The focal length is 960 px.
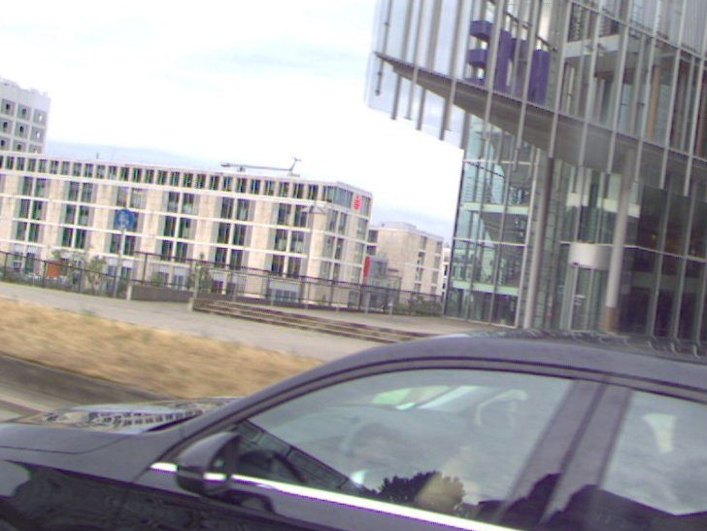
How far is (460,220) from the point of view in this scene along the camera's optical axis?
48.6m

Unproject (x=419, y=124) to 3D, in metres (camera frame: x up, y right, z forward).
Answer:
(4.22, 2.12, 29.99)

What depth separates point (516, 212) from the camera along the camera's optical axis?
44.3m

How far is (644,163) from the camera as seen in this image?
35630 mm

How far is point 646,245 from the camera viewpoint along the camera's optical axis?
3602cm

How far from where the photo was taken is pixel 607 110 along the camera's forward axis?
3787 cm

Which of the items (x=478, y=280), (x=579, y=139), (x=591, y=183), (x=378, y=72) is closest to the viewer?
(x=378, y=72)

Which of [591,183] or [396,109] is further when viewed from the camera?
[591,183]

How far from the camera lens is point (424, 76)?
94.2 feet

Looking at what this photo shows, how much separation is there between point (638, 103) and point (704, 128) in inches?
196

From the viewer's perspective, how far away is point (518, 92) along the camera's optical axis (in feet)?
105

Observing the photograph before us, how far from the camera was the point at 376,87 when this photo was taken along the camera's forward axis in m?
27.7

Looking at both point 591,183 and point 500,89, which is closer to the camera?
point 500,89

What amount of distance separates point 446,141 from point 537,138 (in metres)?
4.28

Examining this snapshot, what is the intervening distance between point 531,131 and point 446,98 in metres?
4.16

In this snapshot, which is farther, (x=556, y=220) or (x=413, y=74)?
(x=556, y=220)

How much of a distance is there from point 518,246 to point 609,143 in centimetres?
1439

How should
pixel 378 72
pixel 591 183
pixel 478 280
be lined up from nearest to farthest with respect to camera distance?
pixel 378 72 → pixel 591 183 → pixel 478 280

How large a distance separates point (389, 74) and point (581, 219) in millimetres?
13482

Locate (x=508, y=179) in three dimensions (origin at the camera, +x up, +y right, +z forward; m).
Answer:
(3.82, 7.28, 44.24)

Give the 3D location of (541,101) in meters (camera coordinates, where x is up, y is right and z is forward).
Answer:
(5.47, 6.62, 33.06)

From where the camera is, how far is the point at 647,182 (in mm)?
34696

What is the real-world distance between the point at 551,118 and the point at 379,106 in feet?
23.5
